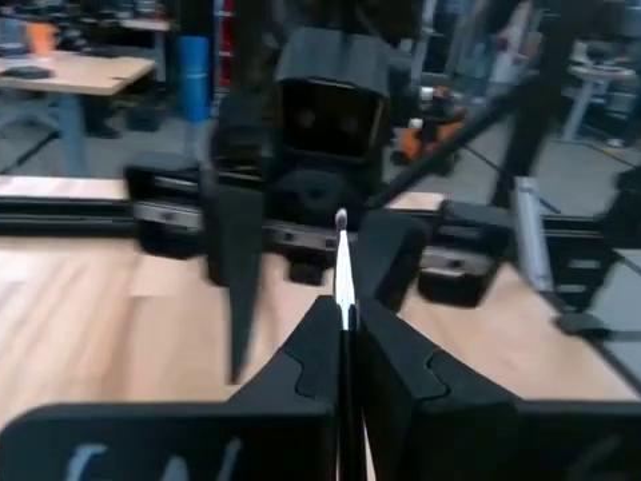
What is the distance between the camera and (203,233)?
195mm

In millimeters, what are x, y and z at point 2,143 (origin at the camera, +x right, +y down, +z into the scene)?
(-1527, -464, 2015)

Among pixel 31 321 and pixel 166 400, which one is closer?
pixel 166 400

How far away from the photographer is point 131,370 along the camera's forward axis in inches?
13.88

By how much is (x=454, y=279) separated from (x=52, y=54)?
221.7 cm

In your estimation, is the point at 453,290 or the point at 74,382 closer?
the point at 453,290

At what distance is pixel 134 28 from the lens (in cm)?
309.7

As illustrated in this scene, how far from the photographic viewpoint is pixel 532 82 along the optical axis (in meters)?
0.521

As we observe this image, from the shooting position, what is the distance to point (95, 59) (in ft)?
6.237

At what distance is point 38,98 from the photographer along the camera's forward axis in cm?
177.1

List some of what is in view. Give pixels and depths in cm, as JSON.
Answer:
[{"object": "thin brush", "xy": [342, 267], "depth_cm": 11.5}]

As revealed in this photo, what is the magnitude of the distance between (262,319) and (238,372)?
0.286m

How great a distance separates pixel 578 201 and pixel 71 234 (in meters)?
3.570

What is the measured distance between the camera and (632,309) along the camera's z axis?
6.925 ft

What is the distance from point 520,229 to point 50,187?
653 millimetres

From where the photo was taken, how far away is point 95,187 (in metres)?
0.624

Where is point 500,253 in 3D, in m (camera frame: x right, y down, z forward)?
(0.083, 0.006, 0.201)

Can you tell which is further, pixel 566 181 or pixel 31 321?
pixel 566 181
